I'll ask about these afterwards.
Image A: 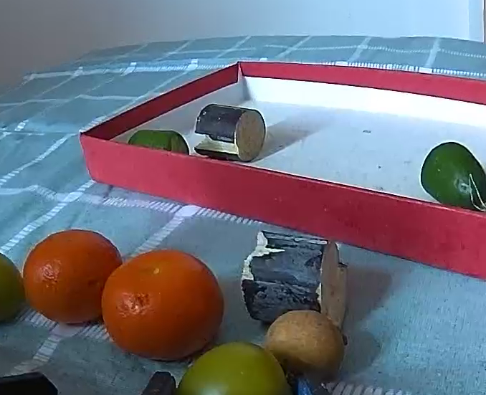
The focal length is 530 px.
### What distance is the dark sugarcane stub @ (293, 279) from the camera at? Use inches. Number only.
7.2

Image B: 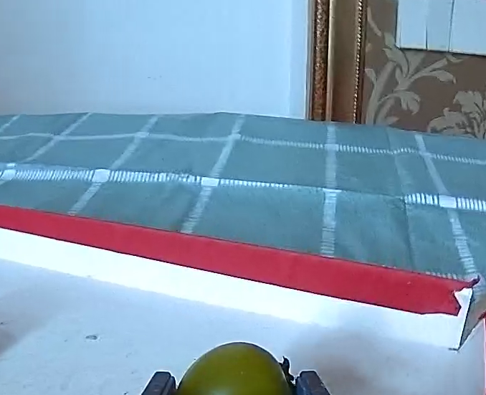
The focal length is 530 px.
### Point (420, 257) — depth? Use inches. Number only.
12.2

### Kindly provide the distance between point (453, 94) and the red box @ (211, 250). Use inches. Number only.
25.2

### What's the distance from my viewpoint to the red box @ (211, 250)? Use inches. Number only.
10.0

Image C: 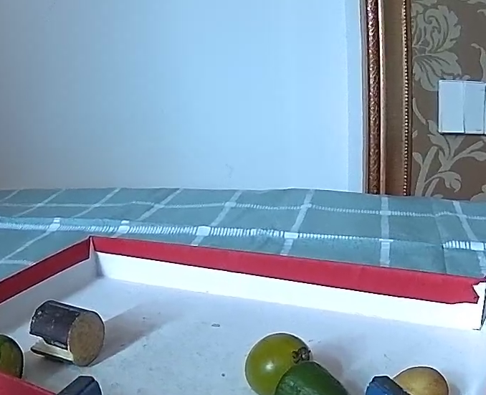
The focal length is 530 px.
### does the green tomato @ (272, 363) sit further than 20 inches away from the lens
no

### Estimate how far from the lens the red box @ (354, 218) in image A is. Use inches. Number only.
9.2

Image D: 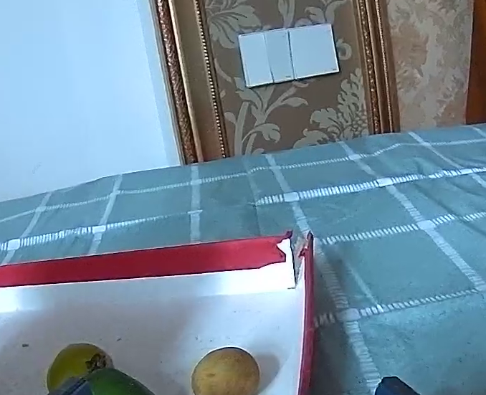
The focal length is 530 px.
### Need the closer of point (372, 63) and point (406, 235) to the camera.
point (406, 235)

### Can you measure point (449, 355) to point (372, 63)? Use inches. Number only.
30.3

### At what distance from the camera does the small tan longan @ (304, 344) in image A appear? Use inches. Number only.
6.5

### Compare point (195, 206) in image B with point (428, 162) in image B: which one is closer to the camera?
point (195, 206) in image B

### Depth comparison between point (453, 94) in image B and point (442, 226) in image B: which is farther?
point (453, 94) in image B

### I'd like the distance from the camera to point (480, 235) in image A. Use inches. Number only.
7.8

